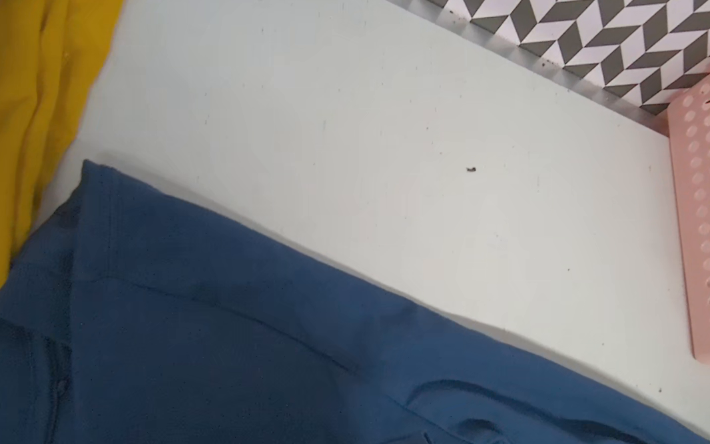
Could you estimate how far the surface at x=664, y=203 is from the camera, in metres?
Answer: 0.444 metres.
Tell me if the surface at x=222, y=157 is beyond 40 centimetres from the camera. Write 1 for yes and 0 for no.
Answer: 0
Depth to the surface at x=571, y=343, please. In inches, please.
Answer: 13.2 inches.
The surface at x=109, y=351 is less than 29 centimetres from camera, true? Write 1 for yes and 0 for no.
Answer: 1
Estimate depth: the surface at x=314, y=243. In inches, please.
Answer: 10.7 inches.
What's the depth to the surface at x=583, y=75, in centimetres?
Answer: 45.1 centimetres.
